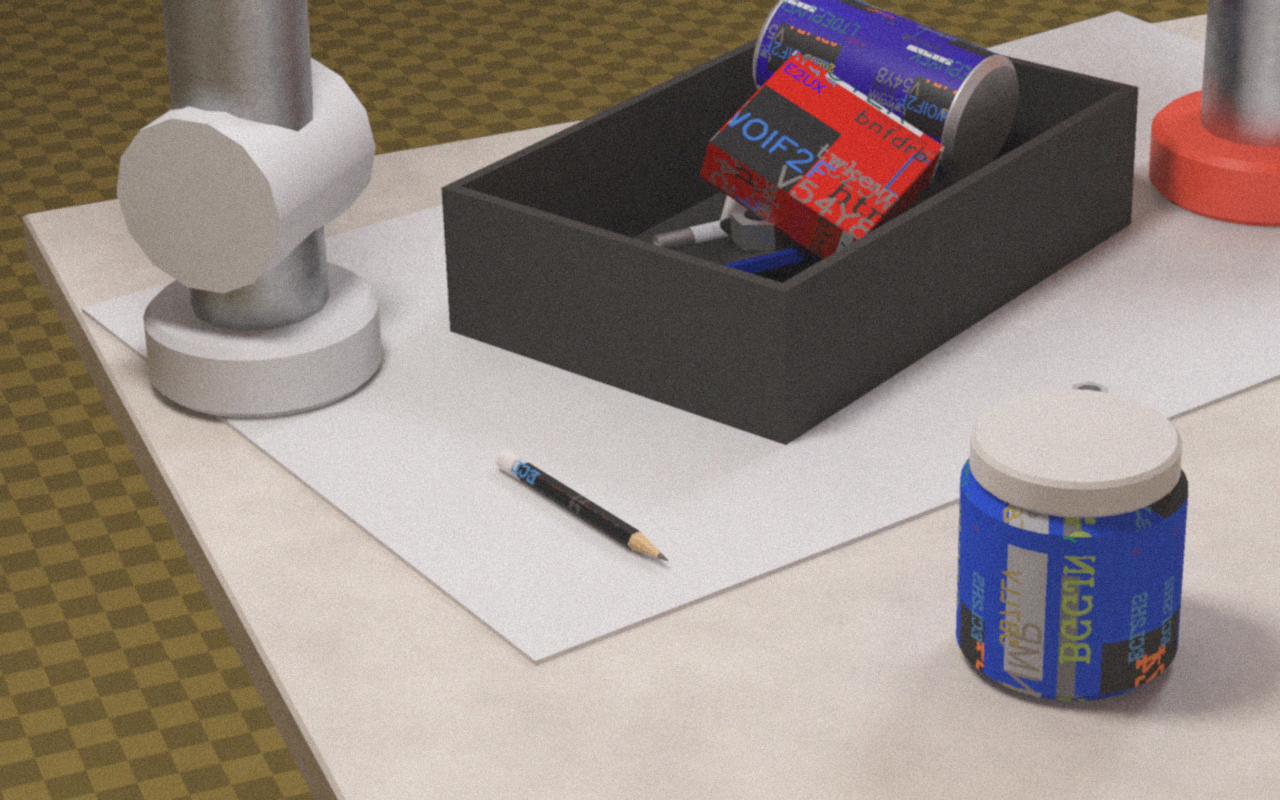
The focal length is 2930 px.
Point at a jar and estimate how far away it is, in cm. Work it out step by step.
Position in the image: (1071, 544)
Edges: (1060, 699), (1080, 390)
Apparent size = √((1080 − 1060)² + (699 − 390)²) = 310 px
Actual size ≈ 12.0 cm
Depth = focal length × actual size / apparent size = 2930 × 12.0 / 310 = 113.4 cm
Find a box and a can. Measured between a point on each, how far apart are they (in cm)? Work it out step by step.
Box: at (819, 158), depth ≈ 136.4 cm
Can: at (901, 73), depth ≈ 143.4 cm
Gap across the image ≈ 6.5 cm
Depth gap = 143.4 − 136.4 = 7.0 cm
Distance = √(gap across the image² + depth gap²) = √(6.5² + 7.0²) = 9.6 cm
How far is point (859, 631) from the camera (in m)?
1.162
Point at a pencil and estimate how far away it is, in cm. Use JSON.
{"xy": [576, 503], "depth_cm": 124.1}
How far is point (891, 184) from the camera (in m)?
1.362
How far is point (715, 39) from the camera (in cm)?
396.0
